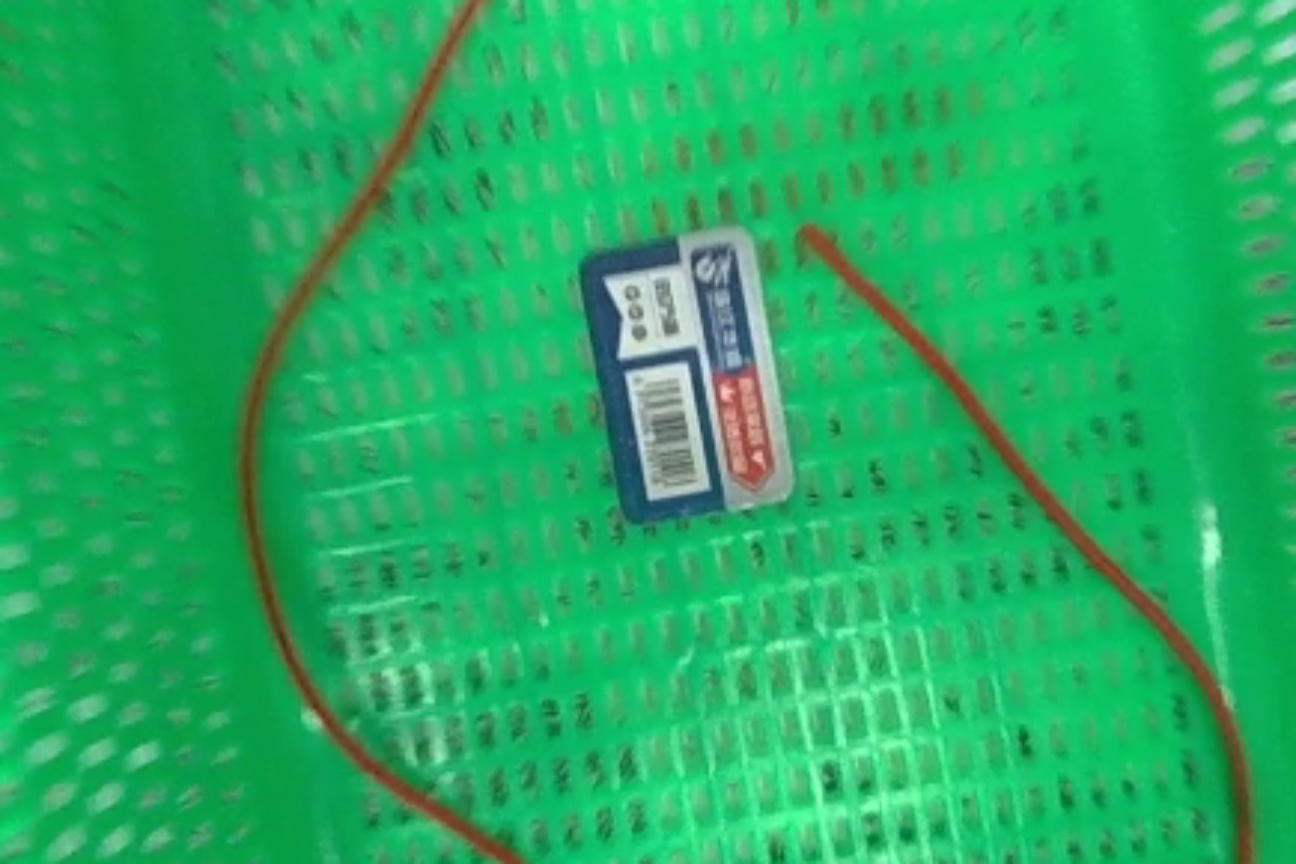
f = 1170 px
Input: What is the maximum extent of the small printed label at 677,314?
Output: About 0.054 m.
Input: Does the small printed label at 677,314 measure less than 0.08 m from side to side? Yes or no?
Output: Yes.
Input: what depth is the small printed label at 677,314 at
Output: About 0.229 m.
